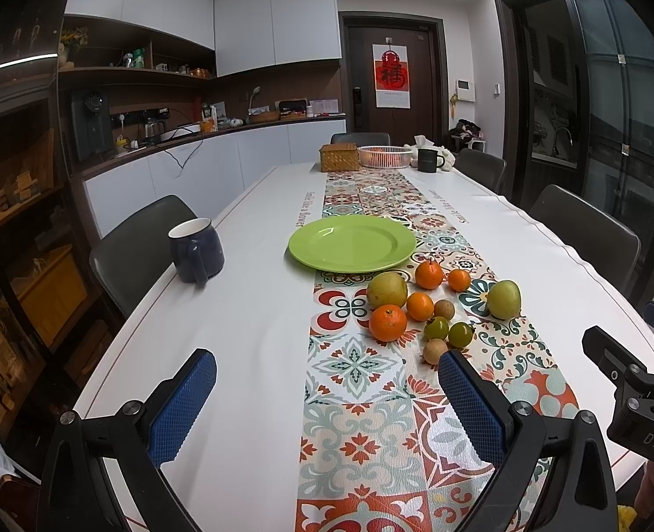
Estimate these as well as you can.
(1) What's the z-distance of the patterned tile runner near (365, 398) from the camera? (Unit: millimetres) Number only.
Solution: 227
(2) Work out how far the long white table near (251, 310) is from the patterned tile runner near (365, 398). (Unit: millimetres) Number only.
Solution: 193
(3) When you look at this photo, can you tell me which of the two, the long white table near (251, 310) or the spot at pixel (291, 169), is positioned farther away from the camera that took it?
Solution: spot at pixel (291, 169)
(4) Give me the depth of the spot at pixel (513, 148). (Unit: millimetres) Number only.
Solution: 1575
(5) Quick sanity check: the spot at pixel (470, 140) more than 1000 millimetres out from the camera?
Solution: yes
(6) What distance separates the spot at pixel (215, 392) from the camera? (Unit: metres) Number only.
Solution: 0.237
